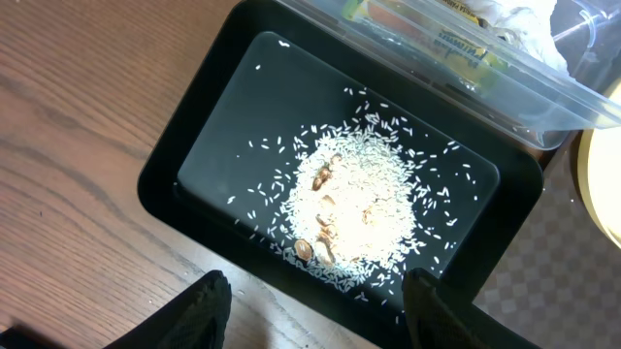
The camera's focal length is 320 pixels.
- how far is point column 7, row 243 from point column 336, row 159 in real life
In centimeters, please. Reply in plain English.
- Just about 30.9cm.
- Report the depth value at point column 163, row 332. In centimeters, please. Reply in plain English.
- It's 6.1cm away.
- How far back from the lens is point column 7, row 243 in centimeters? Reply in plain English.
- I'd estimate 28.5cm.
- What distance separates point column 373, row 286 from the camera in centimeters? Reply in plain English.
- It's about 28.1cm away.
